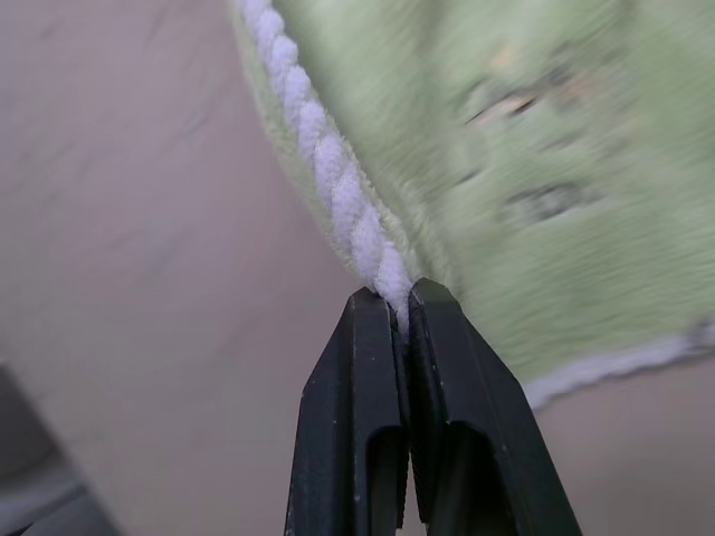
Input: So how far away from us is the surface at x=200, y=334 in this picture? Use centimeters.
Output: About 11.2 centimeters.
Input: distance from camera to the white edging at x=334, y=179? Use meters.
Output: 0.093 meters or so.
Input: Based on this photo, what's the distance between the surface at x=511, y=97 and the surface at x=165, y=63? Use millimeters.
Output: Somewhere around 103 millimeters.
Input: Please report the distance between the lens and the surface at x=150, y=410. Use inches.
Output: It's 4.2 inches away.
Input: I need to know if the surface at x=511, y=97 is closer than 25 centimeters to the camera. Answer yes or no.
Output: Yes.
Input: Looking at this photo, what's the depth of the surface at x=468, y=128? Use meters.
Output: Around 0.122 meters.
